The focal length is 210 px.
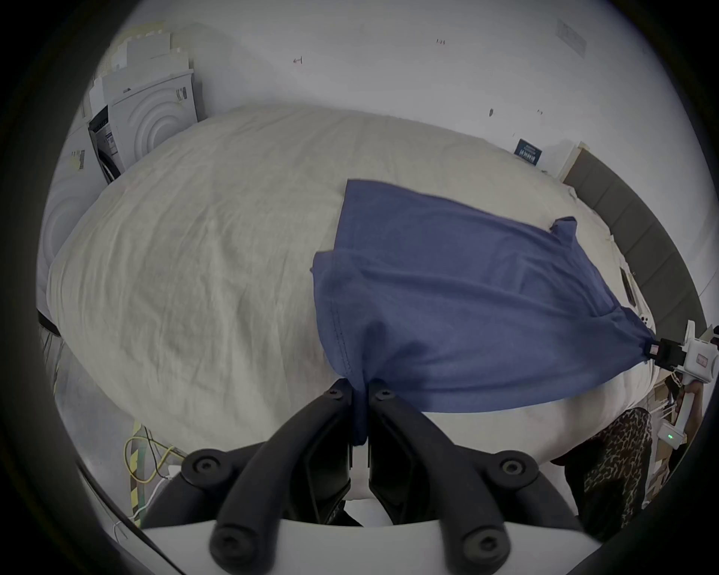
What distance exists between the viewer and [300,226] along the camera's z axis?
24.8 centimetres

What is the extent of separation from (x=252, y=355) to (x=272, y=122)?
0.721 meters

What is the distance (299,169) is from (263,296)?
10.04 inches

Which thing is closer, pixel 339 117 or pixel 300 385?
pixel 300 385

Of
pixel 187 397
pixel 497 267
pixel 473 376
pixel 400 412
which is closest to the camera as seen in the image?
pixel 400 412

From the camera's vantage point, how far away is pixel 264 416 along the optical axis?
0.134 meters

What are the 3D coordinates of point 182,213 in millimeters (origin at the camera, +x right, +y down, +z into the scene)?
(-281, -118, 243)

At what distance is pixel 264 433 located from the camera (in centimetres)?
12.7

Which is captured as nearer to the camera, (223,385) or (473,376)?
(223,385)

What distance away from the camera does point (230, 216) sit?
0.246m

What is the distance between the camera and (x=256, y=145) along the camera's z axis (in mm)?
386

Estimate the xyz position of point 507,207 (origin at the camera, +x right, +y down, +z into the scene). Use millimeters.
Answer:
(317, -172, 363)

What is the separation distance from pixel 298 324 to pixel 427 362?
0.118 metres

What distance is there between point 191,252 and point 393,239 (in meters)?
0.253

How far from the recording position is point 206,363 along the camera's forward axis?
0.147 meters

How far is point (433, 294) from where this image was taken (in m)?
0.211

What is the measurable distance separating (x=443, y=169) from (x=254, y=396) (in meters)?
0.516

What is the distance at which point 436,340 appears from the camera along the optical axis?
7.24 inches

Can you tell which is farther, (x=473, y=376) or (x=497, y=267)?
(x=497, y=267)

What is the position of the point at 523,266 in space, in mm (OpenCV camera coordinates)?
(240, -32, 250)

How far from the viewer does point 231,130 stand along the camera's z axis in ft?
1.550

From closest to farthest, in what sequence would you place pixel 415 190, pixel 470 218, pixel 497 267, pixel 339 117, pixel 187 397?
pixel 187 397 < pixel 497 267 < pixel 470 218 < pixel 415 190 < pixel 339 117

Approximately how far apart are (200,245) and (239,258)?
0.224 feet
